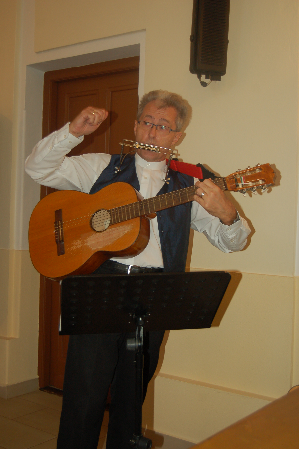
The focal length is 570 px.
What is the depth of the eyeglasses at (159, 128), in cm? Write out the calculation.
Opposite edges: (139, 120), (174, 131)
Physical size ≈ 15.0 cm
Size in the image = √((174 − 139)² + (131 − 120)²) = 37 px
Distance = focal length × physical size ÷ size in the image = 570 × 15.0 ÷ 37 = 231.1 cm
